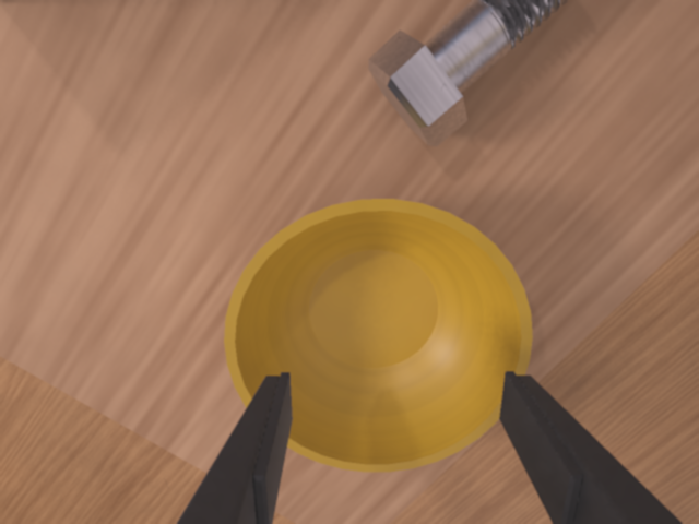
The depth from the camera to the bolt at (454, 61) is 102 millimeters.
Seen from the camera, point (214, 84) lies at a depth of 123 millimeters.
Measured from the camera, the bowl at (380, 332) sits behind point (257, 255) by 35 millimeters.
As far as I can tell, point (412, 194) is 132 millimeters from the camera.
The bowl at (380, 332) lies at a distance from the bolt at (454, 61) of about 84 millimeters.
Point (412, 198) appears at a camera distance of 133 millimeters.
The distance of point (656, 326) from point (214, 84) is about 164 millimeters.
